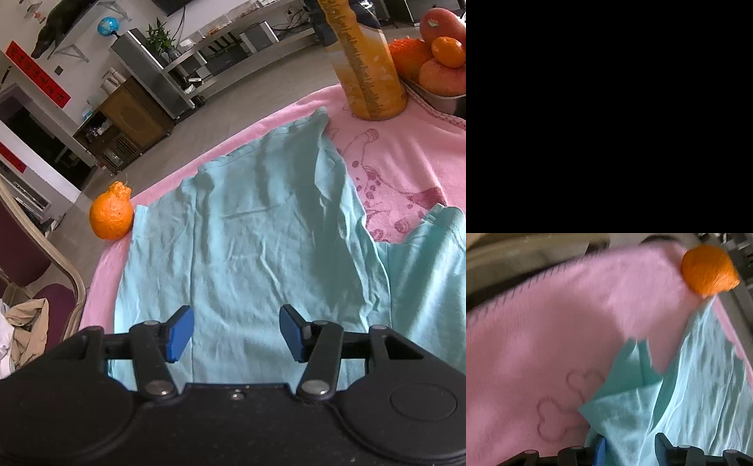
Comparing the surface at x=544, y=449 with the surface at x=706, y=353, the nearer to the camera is the surface at x=544, y=449.
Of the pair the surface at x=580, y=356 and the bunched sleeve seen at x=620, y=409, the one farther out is the surface at x=580, y=356.
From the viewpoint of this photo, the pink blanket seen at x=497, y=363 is 14.1 cm away.
